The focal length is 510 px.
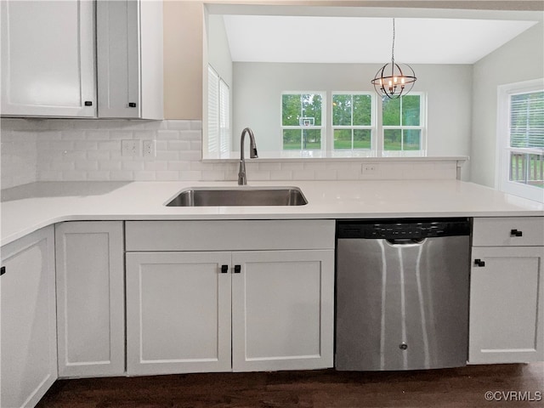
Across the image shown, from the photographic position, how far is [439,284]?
85.1 inches

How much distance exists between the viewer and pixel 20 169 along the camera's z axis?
2.73m

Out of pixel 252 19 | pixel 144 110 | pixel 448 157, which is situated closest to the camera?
pixel 144 110

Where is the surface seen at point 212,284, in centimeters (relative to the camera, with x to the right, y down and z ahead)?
(-25, 34, 211)

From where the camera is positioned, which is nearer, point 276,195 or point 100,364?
point 100,364

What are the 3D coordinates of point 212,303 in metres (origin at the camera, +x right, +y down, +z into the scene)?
(-0.25, 0.42, 2.12)

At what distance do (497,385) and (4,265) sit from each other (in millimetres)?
2044

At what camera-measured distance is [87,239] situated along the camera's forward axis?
2053 mm

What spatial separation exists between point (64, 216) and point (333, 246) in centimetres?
109

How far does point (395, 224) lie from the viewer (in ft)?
6.91

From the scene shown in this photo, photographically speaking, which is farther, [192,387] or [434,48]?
[434,48]

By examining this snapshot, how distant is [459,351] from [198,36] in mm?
2147

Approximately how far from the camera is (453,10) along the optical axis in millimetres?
3010

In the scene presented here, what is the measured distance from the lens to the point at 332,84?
28.4ft

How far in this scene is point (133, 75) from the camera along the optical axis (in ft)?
8.13

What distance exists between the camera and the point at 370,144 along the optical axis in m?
8.97

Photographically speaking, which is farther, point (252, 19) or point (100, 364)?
point (252, 19)

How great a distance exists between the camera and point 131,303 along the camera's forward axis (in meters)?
2.09

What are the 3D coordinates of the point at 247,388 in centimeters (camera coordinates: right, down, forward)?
(-11, 81, 222)

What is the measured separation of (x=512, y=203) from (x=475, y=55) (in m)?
6.77

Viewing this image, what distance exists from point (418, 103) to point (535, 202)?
695 cm

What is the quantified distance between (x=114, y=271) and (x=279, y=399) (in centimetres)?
87

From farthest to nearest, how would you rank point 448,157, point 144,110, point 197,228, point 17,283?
point 448,157
point 144,110
point 197,228
point 17,283
